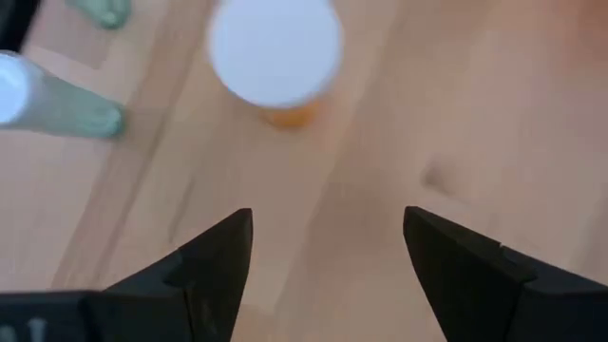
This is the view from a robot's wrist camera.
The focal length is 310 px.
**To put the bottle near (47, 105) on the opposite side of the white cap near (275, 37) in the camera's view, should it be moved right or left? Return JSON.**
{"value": "right"}

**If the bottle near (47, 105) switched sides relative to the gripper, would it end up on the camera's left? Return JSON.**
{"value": "no"}

